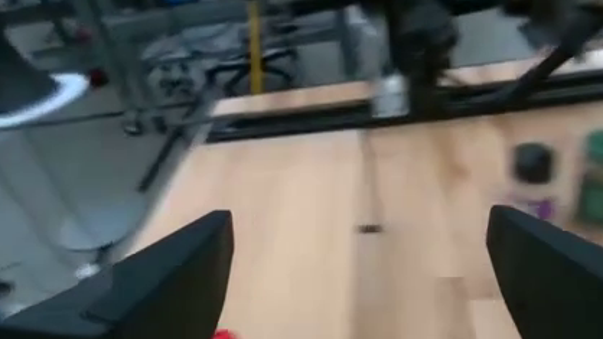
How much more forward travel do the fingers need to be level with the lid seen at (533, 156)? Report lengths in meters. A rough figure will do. 0.33 m
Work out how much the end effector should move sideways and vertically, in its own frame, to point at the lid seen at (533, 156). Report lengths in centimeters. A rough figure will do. 19 cm right; 11 cm down
